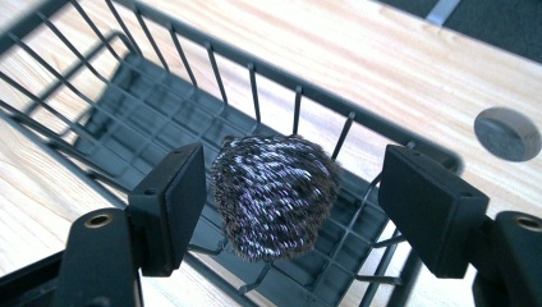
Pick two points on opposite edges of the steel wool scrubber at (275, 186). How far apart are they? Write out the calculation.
True span ≈ 5.0 cm
Endpoints: (275, 136), (275, 259)
Span in the image = 259 - 136 = 123 px
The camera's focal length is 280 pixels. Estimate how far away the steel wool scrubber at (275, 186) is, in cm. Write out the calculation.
Depth = focal length × true span / span in the image = 280 × 5.0 / 123 = 11.4 cm
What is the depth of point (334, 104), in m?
0.124
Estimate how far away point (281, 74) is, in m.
0.129
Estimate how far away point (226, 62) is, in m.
0.262
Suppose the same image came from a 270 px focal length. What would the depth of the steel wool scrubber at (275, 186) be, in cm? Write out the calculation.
Depth = focal length × true span / span in the image = 270 × 5.0 / 123 = 11.0 cm
